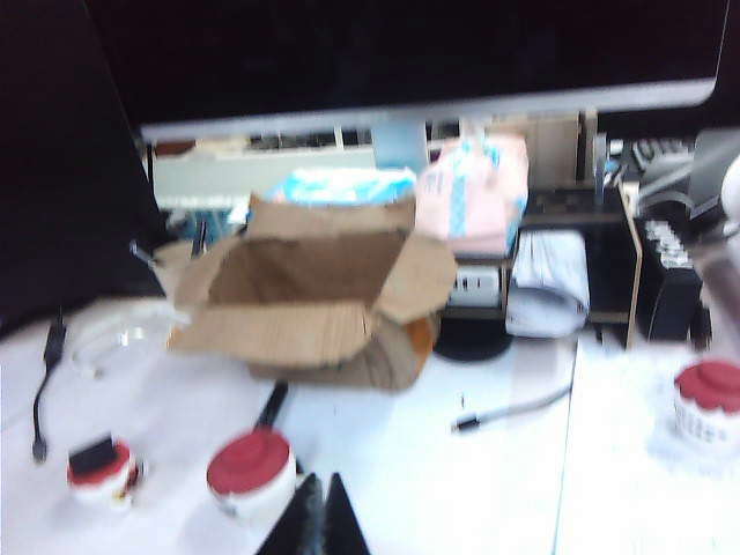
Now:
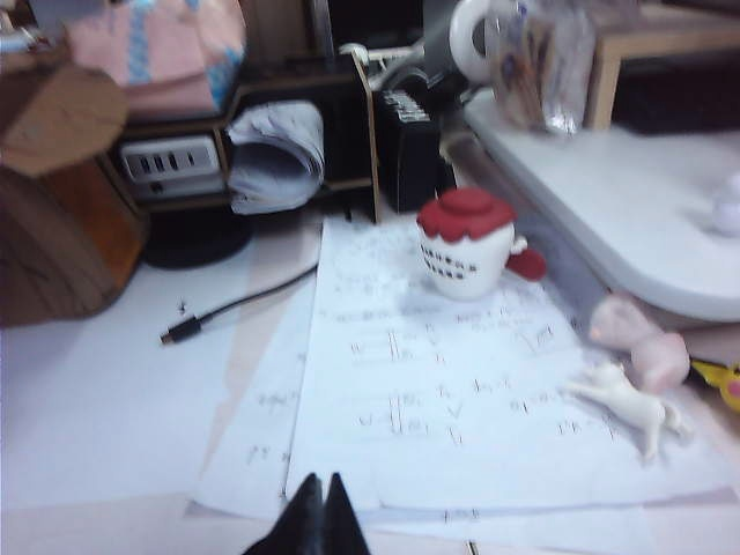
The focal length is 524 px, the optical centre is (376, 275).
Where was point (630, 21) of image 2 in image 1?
out of view
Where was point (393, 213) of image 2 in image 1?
[643, 340]
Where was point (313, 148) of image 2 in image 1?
[583, 294]
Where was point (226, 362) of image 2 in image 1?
[499, 462]
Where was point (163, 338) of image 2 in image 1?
[452, 428]
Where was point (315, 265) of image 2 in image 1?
[569, 387]
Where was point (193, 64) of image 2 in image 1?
[496, 224]
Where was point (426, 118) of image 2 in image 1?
[688, 264]
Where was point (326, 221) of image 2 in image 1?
[580, 340]
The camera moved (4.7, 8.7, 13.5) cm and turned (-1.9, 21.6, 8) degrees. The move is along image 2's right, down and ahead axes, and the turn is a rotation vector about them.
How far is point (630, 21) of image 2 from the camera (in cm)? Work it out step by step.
Same point in image 1: out of view, so can't triangulate
Estimated depth ≈ 46.3 cm
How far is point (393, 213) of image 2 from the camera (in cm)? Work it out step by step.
Same point in image 1: (643, 340)
Lens distortion: small
Corrected for the turn = (643, 340) rotated by (1.9, -21.6, -8) degrees = (430, 296)
Disparity in y = 296 - 213 = 83 px
Pixels from centre = 296 - 275 = 21 px
Depth = (focal length * move down - pixels from centre * move ahead) / disparity = (524 * 8.7 - 21 * 13.5) / 83 = (4558.8 - 283.5) / 83 = 4275.3 / 83 = 51.5 cm
